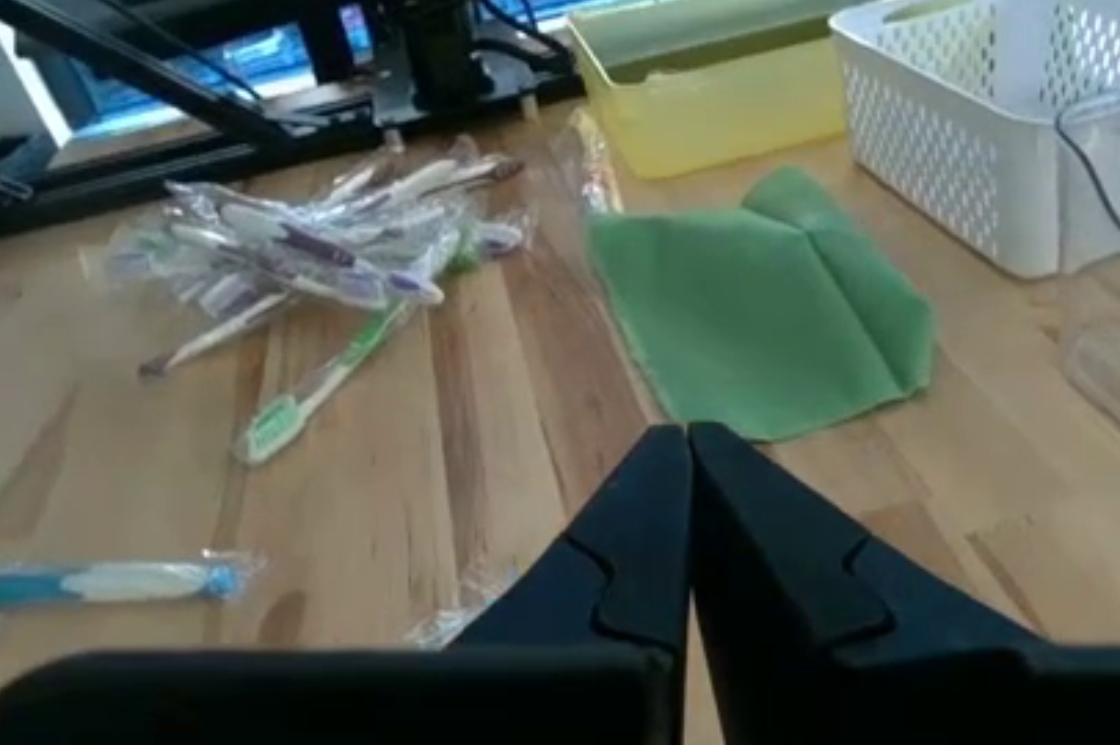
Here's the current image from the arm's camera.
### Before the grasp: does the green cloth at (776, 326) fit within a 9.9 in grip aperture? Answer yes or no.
yes

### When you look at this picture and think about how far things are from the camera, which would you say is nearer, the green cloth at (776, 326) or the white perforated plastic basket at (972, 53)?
the green cloth

